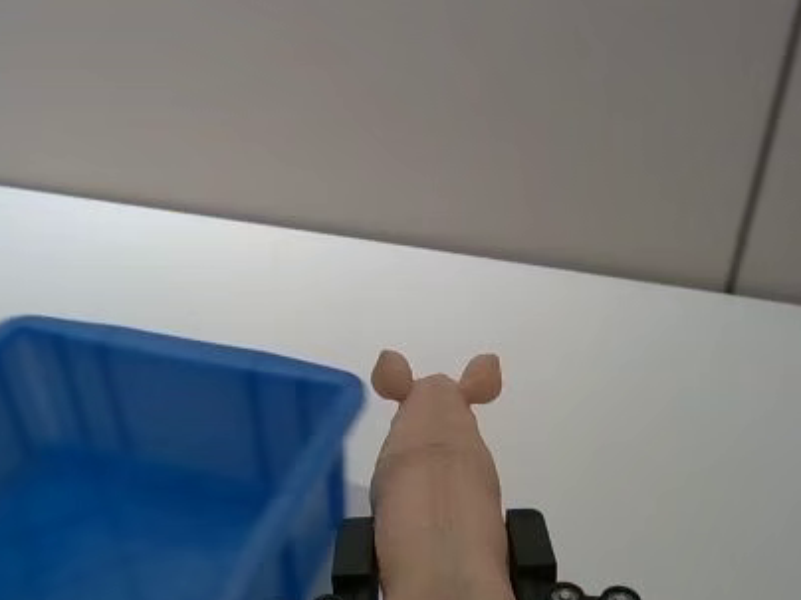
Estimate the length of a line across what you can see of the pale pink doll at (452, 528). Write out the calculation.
Real size ≈ 2.7 cm
Endpoints: (375, 528), (504, 528)
Apparent size = 504 - 375 = 129 px
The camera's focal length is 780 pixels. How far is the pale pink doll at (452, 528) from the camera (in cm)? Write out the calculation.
Distance = focal length × real size / apparent size = 780 × 2.7 / 129 = 16.3 cm
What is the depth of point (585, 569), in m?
0.339
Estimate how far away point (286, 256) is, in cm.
55.5
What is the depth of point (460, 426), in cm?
18.0
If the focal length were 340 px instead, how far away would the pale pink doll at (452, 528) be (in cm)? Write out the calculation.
Distance = focal length × real size / apparent size = 340 × 2.7 / 129 = 7.1 cm
